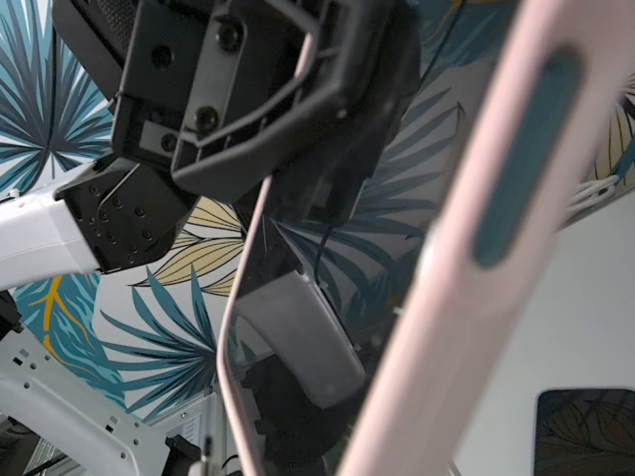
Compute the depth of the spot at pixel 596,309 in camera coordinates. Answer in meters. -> Roughly 0.540 m.
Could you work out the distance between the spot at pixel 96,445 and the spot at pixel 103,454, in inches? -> Around 0.4 in, point to point.
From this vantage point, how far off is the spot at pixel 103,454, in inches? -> Estimated at 13.9 in.
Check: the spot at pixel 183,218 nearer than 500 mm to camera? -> Yes
